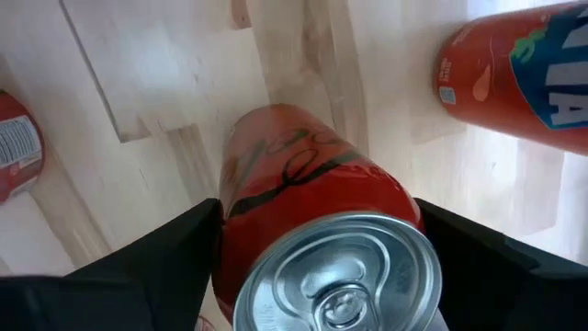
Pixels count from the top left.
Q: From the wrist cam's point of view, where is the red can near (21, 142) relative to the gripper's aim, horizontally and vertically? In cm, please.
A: left by 13.5, up by 1.7
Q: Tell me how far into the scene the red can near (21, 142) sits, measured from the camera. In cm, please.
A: 13.5
